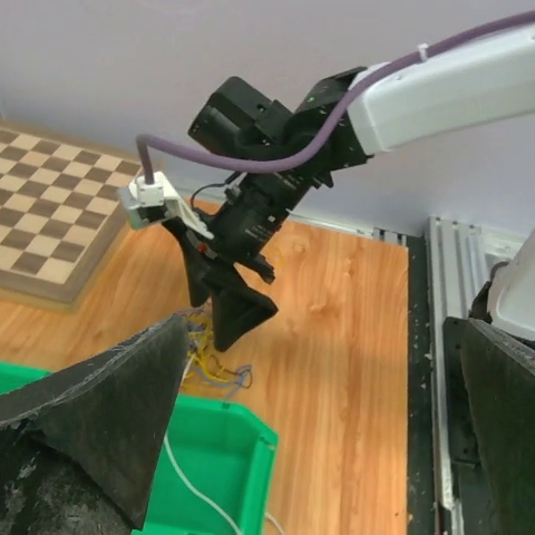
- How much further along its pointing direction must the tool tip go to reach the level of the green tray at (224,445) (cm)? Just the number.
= 8.7
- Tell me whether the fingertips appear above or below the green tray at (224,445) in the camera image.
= above
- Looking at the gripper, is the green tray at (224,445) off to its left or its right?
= left
